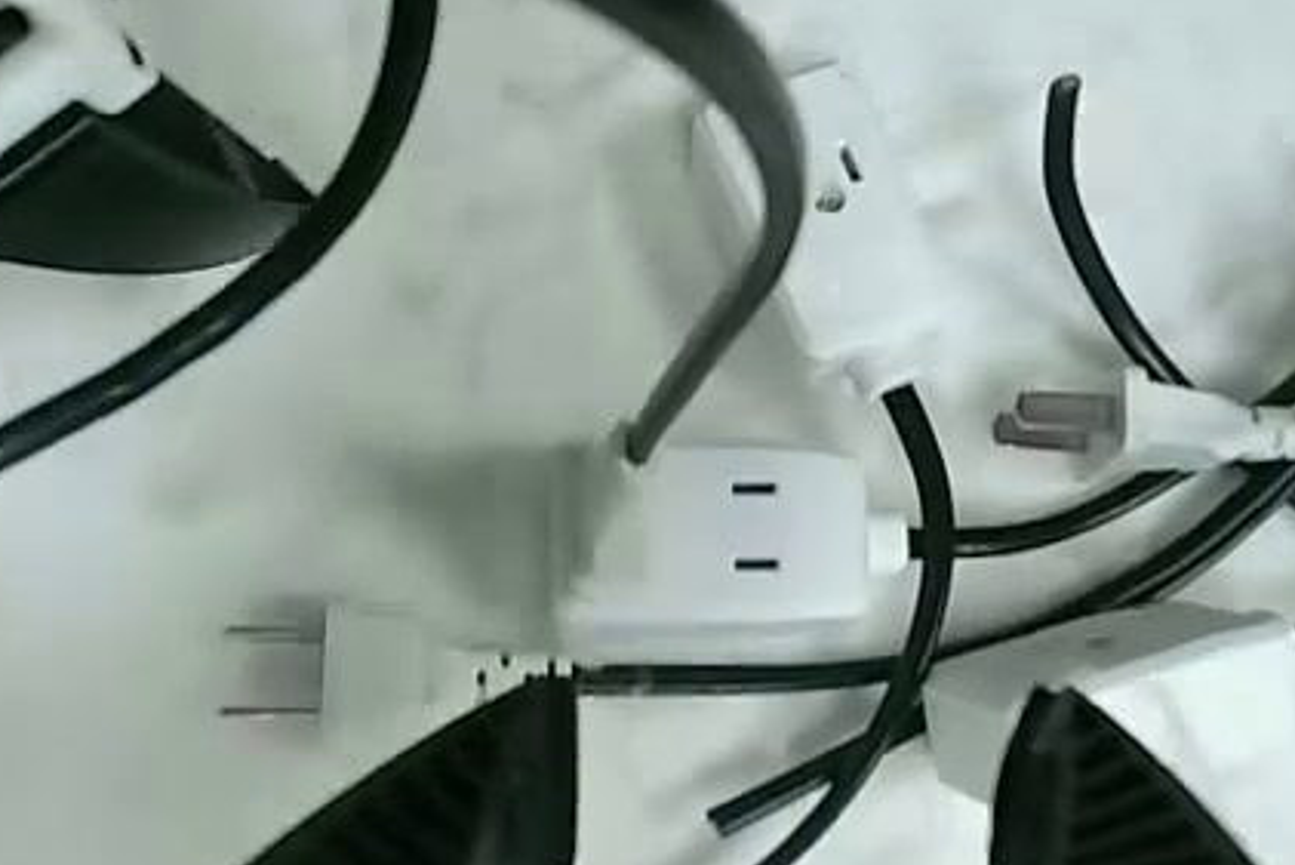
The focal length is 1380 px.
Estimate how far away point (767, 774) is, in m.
0.22
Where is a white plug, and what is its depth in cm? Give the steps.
Position in the image: (1145, 429)
Opposite edges: (1159, 468), (1175, 387)
Size in the image = √((1175 − 1159)² + (468 − 387)²) = 83 px
Real size ≈ 1.3 cm
Depth = focal length × real size / size in the image = 1380 × 1.3 / 83 = 21.6 cm
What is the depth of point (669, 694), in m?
0.22
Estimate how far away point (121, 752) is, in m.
0.21
